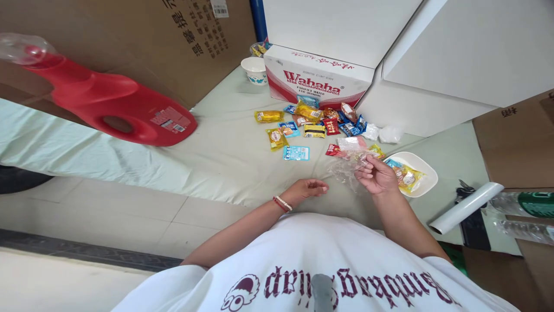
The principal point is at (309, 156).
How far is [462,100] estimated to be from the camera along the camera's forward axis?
38.7cm

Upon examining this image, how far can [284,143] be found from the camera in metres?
0.47

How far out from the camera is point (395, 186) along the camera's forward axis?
11.62 inches

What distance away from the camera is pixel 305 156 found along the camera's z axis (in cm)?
47.3

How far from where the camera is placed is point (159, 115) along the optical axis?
0.34 metres

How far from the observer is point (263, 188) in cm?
41.6

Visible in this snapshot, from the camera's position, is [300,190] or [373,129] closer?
[300,190]

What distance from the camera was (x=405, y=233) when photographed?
11.13 inches

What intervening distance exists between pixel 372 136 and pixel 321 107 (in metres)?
0.25

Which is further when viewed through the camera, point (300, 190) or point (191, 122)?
point (191, 122)

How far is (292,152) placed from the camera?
1.540ft

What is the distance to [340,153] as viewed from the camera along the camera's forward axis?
47.4 centimetres

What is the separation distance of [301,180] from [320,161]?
129 millimetres

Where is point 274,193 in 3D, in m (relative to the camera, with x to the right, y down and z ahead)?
(-0.105, 0.149, 0.411)

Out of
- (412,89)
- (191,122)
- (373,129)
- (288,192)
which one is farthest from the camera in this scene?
(373,129)

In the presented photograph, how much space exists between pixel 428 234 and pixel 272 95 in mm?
736

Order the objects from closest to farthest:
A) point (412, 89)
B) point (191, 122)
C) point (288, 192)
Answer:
1. point (288, 192)
2. point (412, 89)
3. point (191, 122)

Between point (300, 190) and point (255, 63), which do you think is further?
point (255, 63)

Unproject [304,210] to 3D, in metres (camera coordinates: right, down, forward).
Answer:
(-0.014, 0.214, 0.410)

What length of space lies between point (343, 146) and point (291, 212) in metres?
0.33

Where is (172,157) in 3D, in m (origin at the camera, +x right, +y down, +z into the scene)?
(-0.423, 0.004, 0.424)

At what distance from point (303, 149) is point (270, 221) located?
0.29m

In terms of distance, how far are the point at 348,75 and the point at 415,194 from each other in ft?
1.74
